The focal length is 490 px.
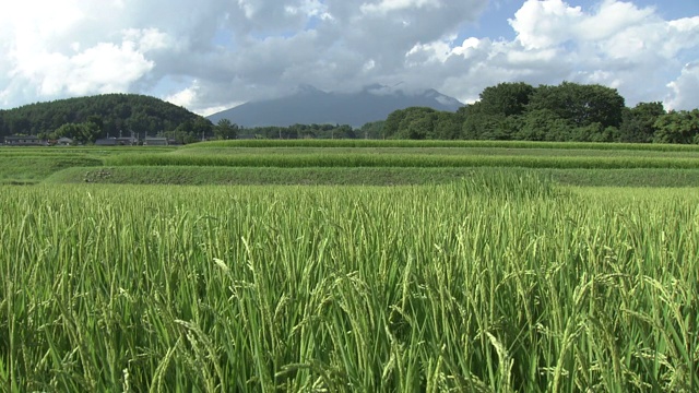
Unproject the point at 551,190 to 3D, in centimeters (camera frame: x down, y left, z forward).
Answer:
(-9, -291, 714)

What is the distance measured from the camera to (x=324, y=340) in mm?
1280

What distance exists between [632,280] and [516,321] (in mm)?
612

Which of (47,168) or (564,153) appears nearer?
(47,168)

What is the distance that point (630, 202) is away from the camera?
21.0 feet

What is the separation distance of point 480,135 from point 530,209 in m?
62.3

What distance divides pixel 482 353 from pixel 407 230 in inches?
47.1

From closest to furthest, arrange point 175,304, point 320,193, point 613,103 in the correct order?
point 175,304 < point 320,193 < point 613,103

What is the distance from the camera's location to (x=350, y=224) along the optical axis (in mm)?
2008

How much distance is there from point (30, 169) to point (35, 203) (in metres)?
20.2

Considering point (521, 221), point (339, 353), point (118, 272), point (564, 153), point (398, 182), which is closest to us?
point (339, 353)

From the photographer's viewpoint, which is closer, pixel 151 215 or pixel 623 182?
pixel 151 215

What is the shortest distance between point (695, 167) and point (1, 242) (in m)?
25.6

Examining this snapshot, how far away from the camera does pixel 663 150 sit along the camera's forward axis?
3303cm

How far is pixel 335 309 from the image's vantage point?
4.02ft

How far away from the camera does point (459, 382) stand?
710mm

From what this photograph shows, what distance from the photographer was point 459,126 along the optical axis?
74812 millimetres

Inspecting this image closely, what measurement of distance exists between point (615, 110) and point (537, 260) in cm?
7547

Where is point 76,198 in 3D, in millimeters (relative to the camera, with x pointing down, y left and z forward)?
(18, 3009, 5457)

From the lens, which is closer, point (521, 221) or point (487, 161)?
point (521, 221)

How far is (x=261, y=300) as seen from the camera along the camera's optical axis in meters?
1.14

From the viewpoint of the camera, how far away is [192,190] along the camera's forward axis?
9.17 m

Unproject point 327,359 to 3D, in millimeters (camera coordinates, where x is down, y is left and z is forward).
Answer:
(405, 56, 1226)
